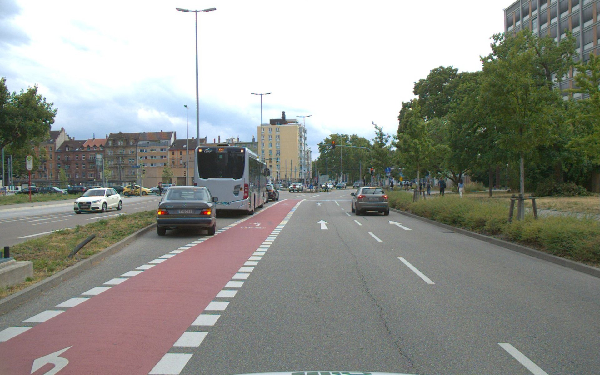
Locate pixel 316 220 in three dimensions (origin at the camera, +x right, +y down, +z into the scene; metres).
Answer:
(0.51, 1.51, 22.37)

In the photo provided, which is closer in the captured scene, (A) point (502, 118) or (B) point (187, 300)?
(B) point (187, 300)

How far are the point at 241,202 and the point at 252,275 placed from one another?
14.5 meters

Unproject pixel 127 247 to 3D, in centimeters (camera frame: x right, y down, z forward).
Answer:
(-430, 145, 1225)

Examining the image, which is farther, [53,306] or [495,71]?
[495,71]

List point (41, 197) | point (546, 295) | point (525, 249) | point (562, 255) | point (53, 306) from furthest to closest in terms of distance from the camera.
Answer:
point (41, 197), point (525, 249), point (562, 255), point (546, 295), point (53, 306)

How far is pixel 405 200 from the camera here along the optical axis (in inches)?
1206

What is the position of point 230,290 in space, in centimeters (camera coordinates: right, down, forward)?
(-107, 147, 732)

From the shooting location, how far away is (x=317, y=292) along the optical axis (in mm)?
7319

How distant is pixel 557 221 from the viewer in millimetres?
11536

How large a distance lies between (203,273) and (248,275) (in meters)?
0.78

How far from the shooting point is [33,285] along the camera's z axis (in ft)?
23.5

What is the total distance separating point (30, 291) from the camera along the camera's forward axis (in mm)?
6656

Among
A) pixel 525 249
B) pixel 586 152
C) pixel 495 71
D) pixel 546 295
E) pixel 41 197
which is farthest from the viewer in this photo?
pixel 41 197

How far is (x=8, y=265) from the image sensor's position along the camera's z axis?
726 cm

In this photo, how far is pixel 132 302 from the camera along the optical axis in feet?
21.6

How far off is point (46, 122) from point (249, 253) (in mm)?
42189

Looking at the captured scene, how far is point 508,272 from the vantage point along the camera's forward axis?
8911mm

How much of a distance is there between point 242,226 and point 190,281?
10986 millimetres

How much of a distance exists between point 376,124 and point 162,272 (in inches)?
1405

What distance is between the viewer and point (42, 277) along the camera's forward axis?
7.90 metres

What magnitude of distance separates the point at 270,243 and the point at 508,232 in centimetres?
635

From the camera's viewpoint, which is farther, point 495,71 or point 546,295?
point 495,71
